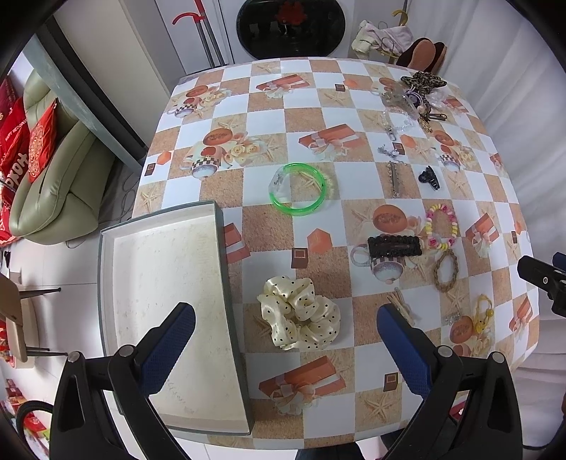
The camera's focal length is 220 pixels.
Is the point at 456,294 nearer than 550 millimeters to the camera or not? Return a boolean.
True
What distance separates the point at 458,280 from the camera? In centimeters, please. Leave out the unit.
24.3
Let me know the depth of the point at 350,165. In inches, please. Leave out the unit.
11.8
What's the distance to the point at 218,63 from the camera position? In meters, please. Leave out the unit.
0.648
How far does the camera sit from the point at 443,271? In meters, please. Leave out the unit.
0.249
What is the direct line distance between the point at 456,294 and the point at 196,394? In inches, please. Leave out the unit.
15.3
